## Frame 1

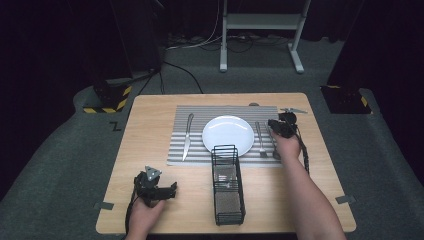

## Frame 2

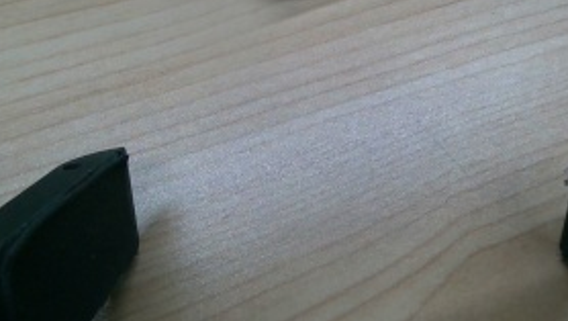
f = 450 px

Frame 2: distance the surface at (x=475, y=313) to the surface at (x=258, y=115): 67 mm
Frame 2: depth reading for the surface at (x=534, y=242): 98 mm
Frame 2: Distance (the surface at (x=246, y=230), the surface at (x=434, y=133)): 52 mm
